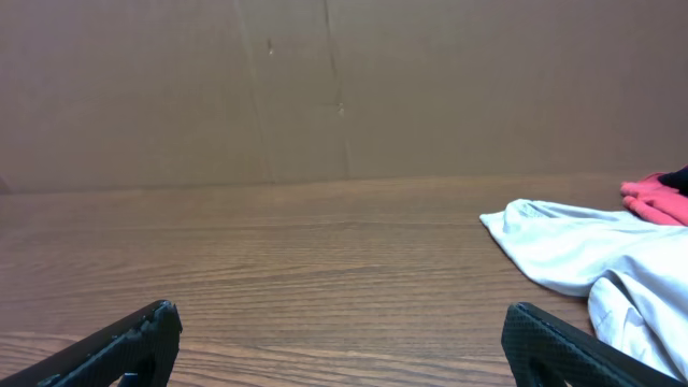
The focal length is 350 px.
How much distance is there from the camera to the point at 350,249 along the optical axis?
1.462 ft

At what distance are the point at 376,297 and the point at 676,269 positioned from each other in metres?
0.257

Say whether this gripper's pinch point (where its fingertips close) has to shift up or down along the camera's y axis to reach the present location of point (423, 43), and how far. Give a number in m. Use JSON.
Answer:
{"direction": "up", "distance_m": 0.258}

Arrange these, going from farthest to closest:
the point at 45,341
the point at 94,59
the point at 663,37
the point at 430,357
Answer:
the point at 94,59, the point at 663,37, the point at 45,341, the point at 430,357

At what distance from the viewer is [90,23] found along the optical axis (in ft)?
1.941

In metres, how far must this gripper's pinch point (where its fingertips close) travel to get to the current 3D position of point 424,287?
0.295

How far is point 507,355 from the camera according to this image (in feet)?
0.310

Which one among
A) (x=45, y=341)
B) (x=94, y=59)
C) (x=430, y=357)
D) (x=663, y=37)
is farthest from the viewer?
(x=94, y=59)

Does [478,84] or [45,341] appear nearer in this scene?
[45,341]

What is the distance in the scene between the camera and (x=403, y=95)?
1.842ft

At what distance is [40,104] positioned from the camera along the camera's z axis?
2.240 feet

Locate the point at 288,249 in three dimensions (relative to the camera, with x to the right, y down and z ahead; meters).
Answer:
(-0.069, 0.077, 0.463)

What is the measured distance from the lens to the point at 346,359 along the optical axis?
300 millimetres

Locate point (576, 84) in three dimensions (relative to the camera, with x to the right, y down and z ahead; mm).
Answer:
(351, -160, 514)

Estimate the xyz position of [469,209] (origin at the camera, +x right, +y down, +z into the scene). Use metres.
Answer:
(0.185, 0.025, 0.502)

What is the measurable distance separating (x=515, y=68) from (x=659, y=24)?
18.1 centimetres

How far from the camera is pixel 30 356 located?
34.6cm

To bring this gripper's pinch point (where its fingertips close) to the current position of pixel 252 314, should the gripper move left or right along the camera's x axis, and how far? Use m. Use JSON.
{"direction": "left", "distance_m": 0.092}

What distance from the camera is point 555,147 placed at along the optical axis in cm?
56.0

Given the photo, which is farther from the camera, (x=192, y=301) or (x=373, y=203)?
(x=373, y=203)

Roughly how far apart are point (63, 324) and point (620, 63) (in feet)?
2.590

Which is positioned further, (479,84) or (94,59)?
(94,59)

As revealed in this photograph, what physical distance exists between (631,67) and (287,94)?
515 mm

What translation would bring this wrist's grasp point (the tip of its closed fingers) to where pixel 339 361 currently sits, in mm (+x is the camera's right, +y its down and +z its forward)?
(-1, 111, 204)

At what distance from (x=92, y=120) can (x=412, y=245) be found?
658 millimetres

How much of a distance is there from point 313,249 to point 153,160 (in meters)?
0.441

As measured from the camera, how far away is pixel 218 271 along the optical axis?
0.439m
